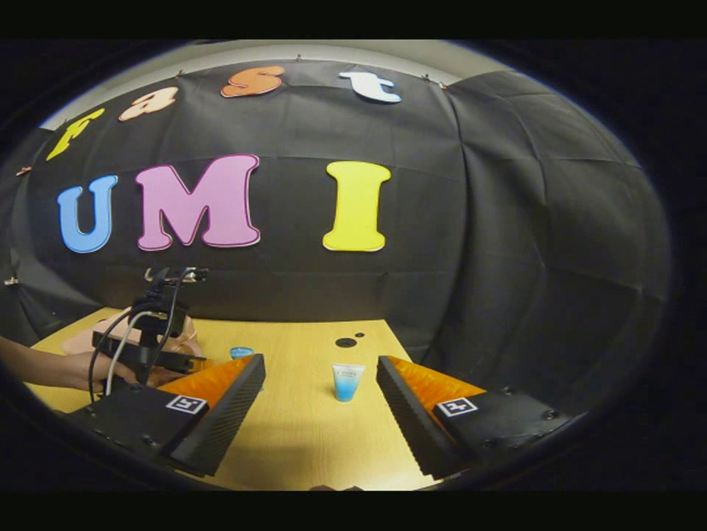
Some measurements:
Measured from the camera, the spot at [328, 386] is 14.7 in away.
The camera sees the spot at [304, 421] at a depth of 10.6 in.
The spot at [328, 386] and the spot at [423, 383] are 13.7 in apart.
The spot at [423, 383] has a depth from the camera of 3.8 in.
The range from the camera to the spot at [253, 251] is 20.8 in.
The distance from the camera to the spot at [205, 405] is 2.2 in.
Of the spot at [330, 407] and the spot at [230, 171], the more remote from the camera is the spot at [230, 171].
